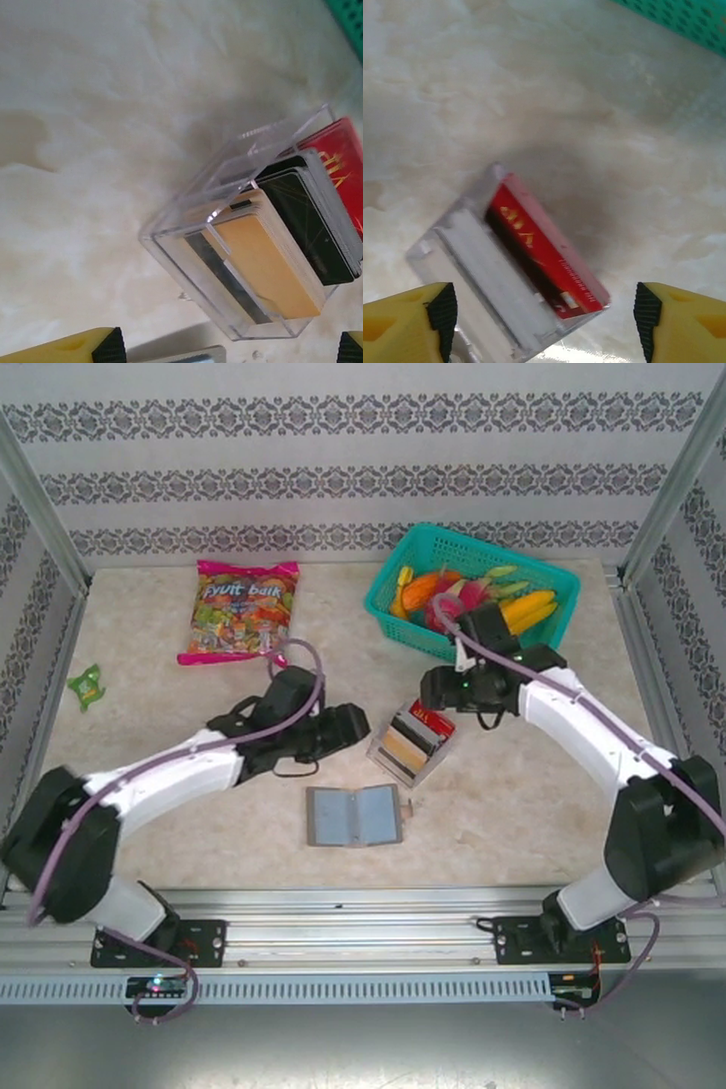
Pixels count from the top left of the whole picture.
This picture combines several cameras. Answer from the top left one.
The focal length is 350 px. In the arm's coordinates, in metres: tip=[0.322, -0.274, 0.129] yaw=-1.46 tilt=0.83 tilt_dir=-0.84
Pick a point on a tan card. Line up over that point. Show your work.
Tan card: at (268, 261)
Going straight down, the gripper lands at: (81, 282)
Gap right in the image: about 0.083 m
Gap up in the image: about 0.010 m
Image right, in the arm's axes = (cos(yaw), sin(yaw)) = (cos(-1.46), sin(-1.46)) = (0.111, -0.994)
Image up, in the arm's axes = (-sin(yaw), cos(yaw)) = (0.994, 0.111)
Move = gap right * image right + gap up * image up = 0.083 * (0.111, -0.994) + 0.010 * (0.994, 0.111) = (0.019, -0.081) m
New position = tip + move = (0.322, -0.274) + (0.019, -0.081) = (0.341, -0.355) m
Distance to move = sqrt(0.019^2 + (-0.081)^2) = 0.083 m
Lined up before moving (within 0.02 m)? 0.083 >= 0.02, so no
